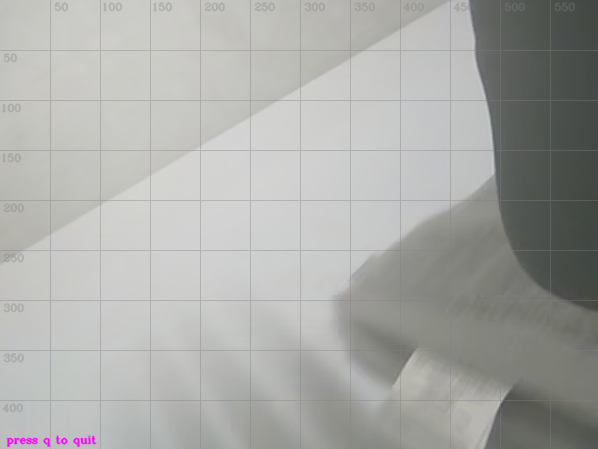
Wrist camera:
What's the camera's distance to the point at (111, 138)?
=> roughly 0.661 m
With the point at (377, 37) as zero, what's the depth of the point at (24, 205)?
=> roughly -0.113 m
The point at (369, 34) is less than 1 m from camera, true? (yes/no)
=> yes
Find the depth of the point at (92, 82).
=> roughly 0.639 m
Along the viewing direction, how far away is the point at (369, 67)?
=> roughly 0.684 m
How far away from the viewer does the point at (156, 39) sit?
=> roughly 0.655 m
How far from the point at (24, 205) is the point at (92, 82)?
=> roughly 0.142 m
